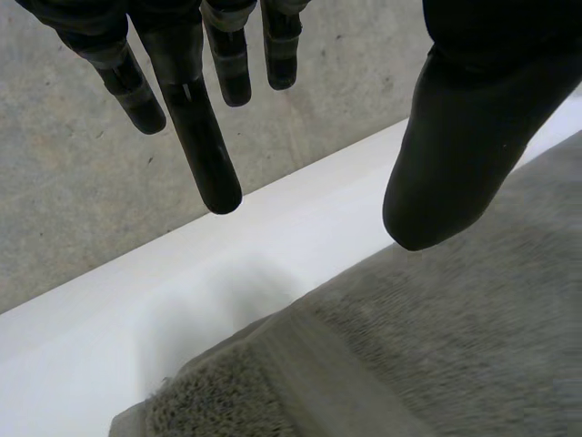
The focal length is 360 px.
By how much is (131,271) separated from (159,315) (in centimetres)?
13.6

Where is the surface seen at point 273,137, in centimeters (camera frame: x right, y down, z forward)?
(-2.9, -13.0, 54.9)

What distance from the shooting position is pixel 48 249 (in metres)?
0.442

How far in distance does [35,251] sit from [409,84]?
2.109 feet

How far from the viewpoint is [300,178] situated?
1.723ft

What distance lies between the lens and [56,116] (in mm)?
420

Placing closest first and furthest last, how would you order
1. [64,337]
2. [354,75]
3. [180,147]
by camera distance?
[64,337] → [180,147] → [354,75]

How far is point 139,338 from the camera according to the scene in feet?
0.898

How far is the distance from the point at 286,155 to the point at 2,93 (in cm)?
36.0

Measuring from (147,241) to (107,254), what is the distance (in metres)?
0.052

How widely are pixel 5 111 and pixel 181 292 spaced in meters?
0.301

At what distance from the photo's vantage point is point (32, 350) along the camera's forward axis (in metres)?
0.312

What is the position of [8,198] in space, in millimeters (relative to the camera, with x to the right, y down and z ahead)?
(-331, -26, 414)

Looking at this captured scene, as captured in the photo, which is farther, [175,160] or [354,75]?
[354,75]

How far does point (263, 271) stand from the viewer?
1.000ft

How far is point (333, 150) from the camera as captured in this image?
1.975 feet

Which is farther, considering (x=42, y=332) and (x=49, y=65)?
(x=49, y=65)

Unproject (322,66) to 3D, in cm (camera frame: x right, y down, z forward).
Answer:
(4.8, -24.5, 56.5)

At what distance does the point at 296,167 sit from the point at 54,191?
336 millimetres

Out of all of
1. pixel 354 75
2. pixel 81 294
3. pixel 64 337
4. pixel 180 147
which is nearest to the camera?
pixel 64 337

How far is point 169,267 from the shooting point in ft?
1.258

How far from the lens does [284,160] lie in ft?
1.853
